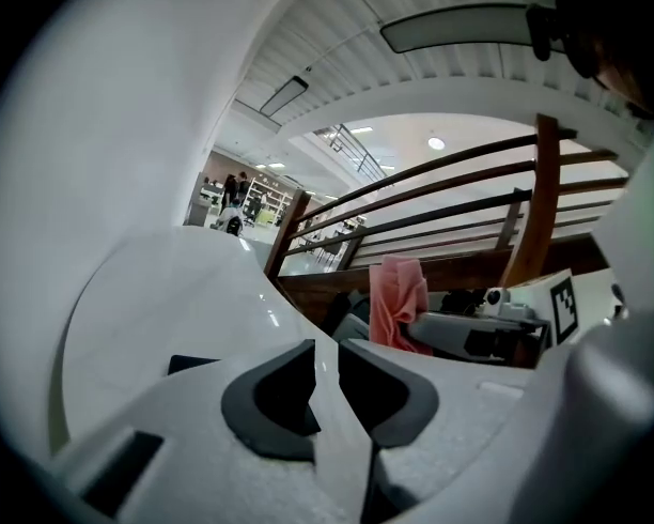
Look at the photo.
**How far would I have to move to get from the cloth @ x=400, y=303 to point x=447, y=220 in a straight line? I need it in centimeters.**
Best guess: 251.4cm.

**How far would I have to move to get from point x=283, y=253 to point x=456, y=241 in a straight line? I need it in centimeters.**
Best guess: 223.9cm.

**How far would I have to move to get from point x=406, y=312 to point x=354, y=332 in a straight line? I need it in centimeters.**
Best guess: 101.0cm.

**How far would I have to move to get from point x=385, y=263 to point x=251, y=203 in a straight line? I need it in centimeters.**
Best guess: 609.1cm.

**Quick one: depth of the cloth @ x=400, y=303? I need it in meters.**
That's 0.125m.

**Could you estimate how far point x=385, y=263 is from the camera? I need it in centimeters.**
13.5cm.

